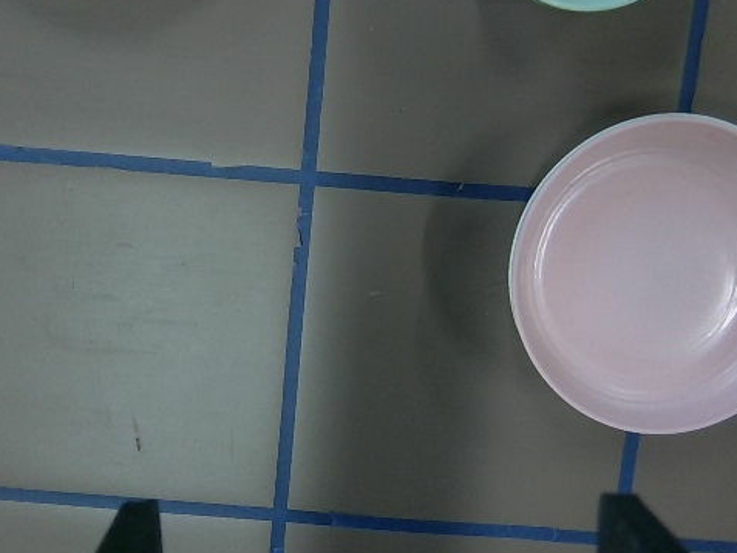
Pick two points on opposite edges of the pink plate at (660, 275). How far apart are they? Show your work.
Actual span ≈ 20.6 cm
Edges: (659, 115), (659, 431)
Span in the image = 431 - 115 = 316 px
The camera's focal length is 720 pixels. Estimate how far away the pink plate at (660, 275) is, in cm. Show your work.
Distance from the camera = focal length * actual span / span in the image = 720 * 20.6 / 316 = 46.9 cm
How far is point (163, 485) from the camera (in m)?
0.51
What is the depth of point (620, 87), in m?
0.47
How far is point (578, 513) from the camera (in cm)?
51.3
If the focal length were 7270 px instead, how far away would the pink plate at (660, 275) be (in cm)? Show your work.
Distance from the camera = focal length * actual span / span in the image = 7270 * 20.6 / 316 = 473.9 cm
